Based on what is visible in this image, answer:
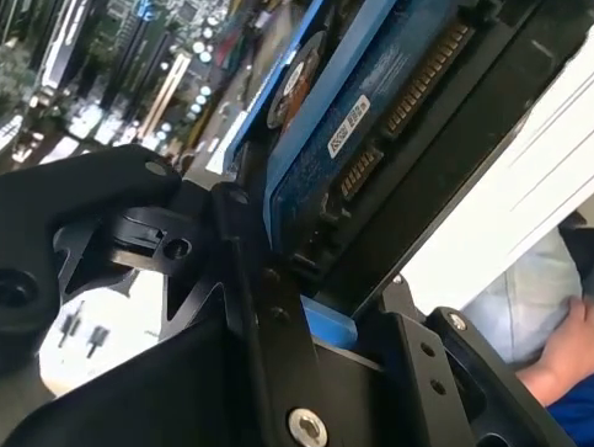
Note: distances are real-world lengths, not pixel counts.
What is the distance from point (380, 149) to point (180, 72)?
1.042ft

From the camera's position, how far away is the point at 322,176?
0.117 m

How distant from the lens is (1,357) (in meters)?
0.067

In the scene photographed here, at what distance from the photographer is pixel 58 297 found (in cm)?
7.4

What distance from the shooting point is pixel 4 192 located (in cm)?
8.3

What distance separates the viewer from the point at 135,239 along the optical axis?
0.351ft

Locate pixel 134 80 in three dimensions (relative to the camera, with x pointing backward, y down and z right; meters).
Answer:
(-0.400, -0.120, -0.136)

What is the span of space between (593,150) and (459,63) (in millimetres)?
450

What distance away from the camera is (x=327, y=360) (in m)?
0.096

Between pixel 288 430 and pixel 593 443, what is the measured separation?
0.901 m

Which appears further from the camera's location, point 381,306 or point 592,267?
point 592,267

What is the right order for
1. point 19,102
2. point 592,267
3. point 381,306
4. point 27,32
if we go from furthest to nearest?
1. point 592,267
2. point 19,102
3. point 27,32
4. point 381,306

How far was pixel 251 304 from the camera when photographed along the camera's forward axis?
8.6 cm

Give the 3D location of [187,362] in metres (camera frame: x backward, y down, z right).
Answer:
(-0.079, 0.023, -0.018)

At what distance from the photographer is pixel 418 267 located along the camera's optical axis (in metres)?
0.552

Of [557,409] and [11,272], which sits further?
[557,409]

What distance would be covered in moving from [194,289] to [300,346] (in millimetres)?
36

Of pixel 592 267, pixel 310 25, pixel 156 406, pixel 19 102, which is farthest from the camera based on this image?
pixel 592 267

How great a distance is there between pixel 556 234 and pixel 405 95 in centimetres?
85.4

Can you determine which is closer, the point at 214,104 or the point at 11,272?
the point at 11,272

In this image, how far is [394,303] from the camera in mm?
121

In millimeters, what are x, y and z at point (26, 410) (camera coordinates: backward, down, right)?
(-67, 26, -38)

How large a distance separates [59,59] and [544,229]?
48.6 centimetres
